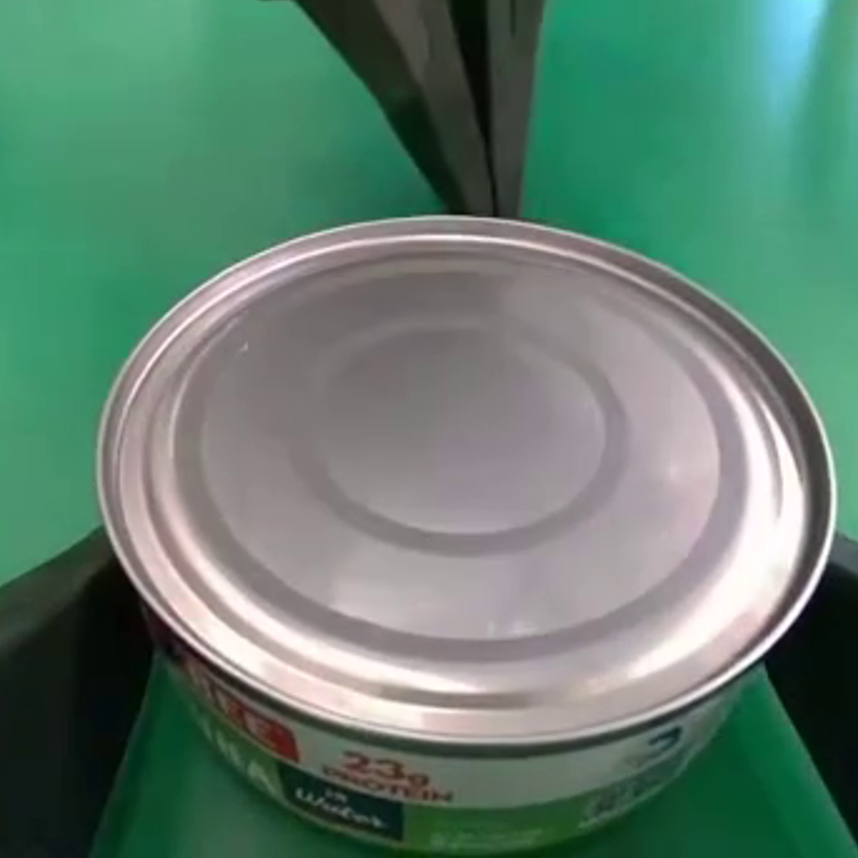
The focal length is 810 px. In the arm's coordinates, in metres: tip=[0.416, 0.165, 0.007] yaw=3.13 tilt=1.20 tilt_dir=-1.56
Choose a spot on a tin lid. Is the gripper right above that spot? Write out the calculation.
Tin lid: at (471, 479)
Where the gripper would land: (457, 549)
Error right in the image ≈ 0.001 m
Error up in the image ≈ -0.009 m, after correcting for the viewing angle (in raw pixels, the point is above the landing spot)
Image right, in the arm's axes = (cos(yaw), sin(yaw)) = (cos(3.13), sin(3.13)) = (-1.000, 0.012)
Image up, in the arm's axes = (-sin(yaw), cos(yaw)) = (-0.012, -1.000)
Move = error right · image right + error up · image up = 0.001 · (-1.000, 0.012) + (-0.009) · (-0.012, -1.000) = (-0.001, 0.009) m
New position = tip + move = (0.416, 0.165) + (-0.001, 0.009) = (0.415, 0.174) m
Length of the move = √((-0.001)² + 0.009²) = 0.009 m
Lined up (within 0.02 m)? 0.009 < 0.02, so yes
